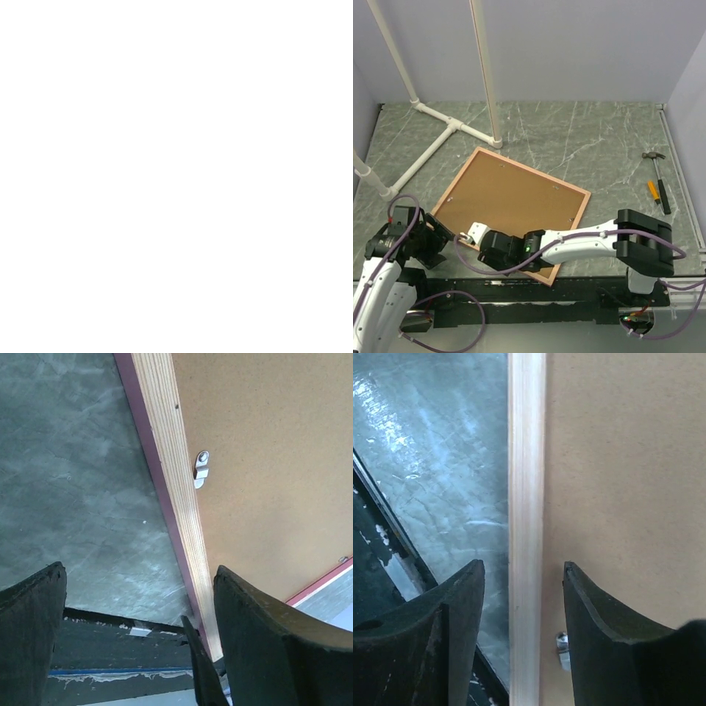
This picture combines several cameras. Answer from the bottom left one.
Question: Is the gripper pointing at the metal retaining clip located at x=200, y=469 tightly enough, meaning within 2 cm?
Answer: no

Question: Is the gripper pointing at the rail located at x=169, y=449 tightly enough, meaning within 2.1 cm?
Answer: no

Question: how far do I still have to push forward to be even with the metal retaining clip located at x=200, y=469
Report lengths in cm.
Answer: 5.7 cm

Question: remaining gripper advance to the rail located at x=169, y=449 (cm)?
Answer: 4.3 cm

